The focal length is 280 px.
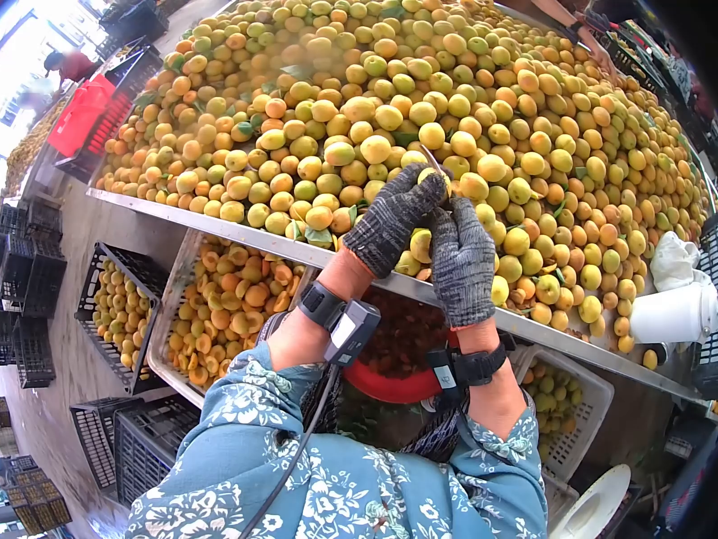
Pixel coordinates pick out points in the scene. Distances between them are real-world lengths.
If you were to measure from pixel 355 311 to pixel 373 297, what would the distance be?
0.438 metres

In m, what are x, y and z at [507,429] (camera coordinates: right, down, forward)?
(0.172, 0.173, 0.239)

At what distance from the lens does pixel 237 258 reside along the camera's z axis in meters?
0.628

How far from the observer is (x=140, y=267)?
0.744 metres

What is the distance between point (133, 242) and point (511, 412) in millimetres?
1404

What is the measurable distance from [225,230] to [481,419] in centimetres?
44.4

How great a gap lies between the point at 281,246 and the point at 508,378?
1.109 feet

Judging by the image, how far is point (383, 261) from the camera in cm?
28.2

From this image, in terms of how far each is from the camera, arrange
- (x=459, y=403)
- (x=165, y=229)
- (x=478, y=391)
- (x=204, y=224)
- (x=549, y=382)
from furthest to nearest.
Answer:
(x=165, y=229) → (x=549, y=382) → (x=204, y=224) → (x=459, y=403) → (x=478, y=391)

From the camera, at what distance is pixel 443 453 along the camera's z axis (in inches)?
12.95

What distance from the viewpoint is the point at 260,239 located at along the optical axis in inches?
15.16

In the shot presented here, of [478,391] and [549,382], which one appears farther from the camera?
[549,382]

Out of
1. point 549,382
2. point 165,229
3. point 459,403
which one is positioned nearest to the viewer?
point 459,403

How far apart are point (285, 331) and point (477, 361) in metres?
0.211

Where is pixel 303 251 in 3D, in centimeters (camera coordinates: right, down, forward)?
(-7.6, -2.5, 37.9)

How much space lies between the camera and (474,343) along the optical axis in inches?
10.05

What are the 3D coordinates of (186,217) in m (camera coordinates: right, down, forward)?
(-0.300, -0.096, 0.413)

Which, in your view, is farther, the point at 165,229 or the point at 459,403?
the point at 165,229

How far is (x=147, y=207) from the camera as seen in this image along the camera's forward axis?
429 mm

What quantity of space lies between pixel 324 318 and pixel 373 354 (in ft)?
1.307

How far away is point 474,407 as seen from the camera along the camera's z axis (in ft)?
0.886

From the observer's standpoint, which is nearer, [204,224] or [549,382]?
[204,224]

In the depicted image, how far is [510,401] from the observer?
0.805ft
